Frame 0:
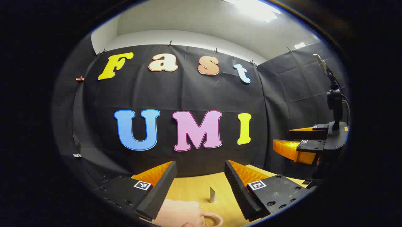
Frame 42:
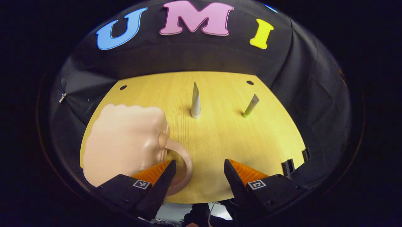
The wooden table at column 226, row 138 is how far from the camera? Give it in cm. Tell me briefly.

Somewhere near 34 cm.

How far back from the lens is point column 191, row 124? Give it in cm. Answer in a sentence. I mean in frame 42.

I'd say 37 cm.

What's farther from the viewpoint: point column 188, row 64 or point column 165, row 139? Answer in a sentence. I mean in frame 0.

That's point column 188, row 64.

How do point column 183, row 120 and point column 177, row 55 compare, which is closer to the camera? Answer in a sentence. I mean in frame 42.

Point column 183, row 120 is closer to the camera.

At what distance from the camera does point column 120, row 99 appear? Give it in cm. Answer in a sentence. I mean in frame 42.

I'd estimate 42 cm.

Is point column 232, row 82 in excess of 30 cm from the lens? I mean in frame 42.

yes

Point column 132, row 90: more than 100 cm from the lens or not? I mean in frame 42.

no

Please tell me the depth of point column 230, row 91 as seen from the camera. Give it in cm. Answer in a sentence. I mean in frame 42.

I'd estimate 50 cm.

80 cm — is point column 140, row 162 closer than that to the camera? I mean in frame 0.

yes

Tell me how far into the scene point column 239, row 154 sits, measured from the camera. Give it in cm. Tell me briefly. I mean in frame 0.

72 cm, roughly.

